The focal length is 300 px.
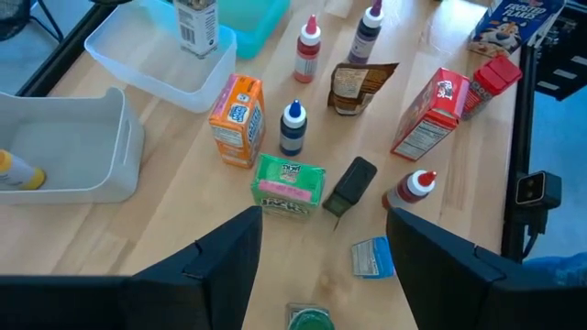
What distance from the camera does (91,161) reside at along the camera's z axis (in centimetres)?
41.7

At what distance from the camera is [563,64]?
657 mm

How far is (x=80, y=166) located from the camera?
0.41 m

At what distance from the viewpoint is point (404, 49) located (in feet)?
1.76

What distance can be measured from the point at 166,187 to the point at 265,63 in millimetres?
258

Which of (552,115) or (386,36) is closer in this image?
(386,36)

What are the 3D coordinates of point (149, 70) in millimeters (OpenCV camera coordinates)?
(-238, -160, 481)

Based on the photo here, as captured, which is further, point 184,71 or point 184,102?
point 184,71

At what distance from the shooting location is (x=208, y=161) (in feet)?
1.42

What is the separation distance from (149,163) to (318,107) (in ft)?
0.88

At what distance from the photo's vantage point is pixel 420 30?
0.55 metres

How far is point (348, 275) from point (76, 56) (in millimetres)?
541

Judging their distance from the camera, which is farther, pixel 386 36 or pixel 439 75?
pixel 386 36

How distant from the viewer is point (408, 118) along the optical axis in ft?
1.41

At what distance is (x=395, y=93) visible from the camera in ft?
1.64

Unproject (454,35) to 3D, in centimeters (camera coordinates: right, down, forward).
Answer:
(29.9, -25.1, 55.7)

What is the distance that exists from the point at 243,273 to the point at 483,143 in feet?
1.69

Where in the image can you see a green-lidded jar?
(312, 318)
